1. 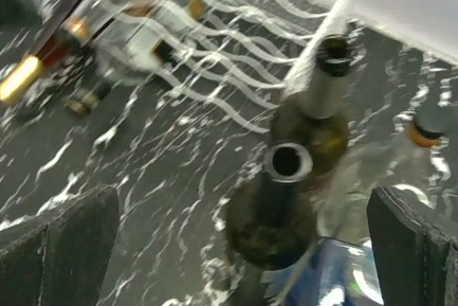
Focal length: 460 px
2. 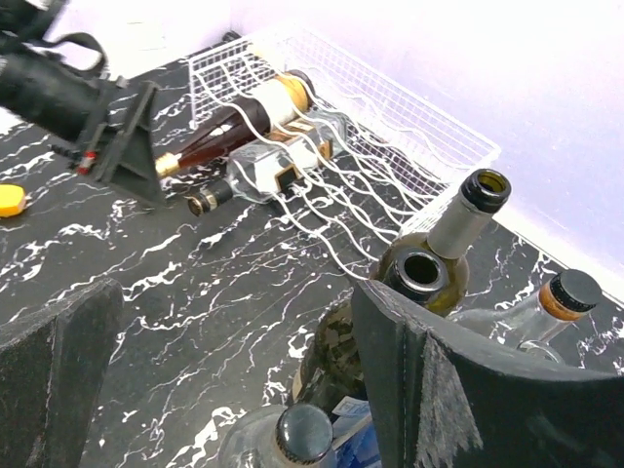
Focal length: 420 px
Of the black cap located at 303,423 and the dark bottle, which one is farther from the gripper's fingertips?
the dark bottle
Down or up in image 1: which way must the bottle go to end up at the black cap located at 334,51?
up
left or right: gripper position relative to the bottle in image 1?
left
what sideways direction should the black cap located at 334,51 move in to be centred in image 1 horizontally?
left
